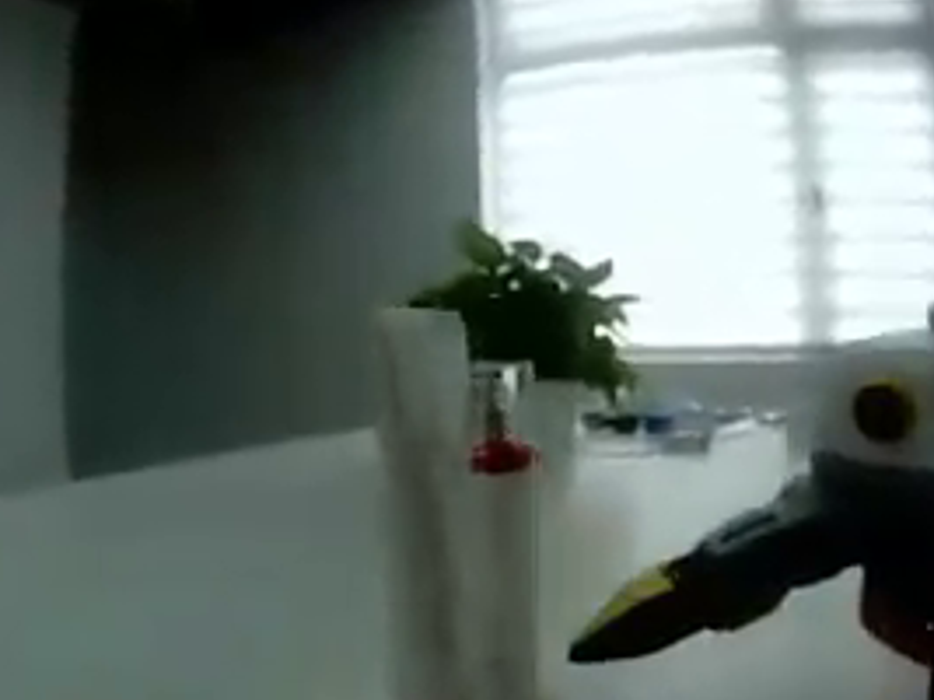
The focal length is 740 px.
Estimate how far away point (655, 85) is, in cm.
238.0
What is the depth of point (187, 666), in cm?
36.7
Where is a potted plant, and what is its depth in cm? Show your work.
Location: (529, 306)
Opposite edges: (459, 239), (615, 395)
Size in pixels = sqrt((615 - 459)^2 + (395 - 239)^2) = 221 px
Physical size: about 34.8 cm
Distance from the camera = focal length * physical size / size in pixels = 740 * 34.8 / 221 = 116.5 cm
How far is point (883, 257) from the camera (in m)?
2.124
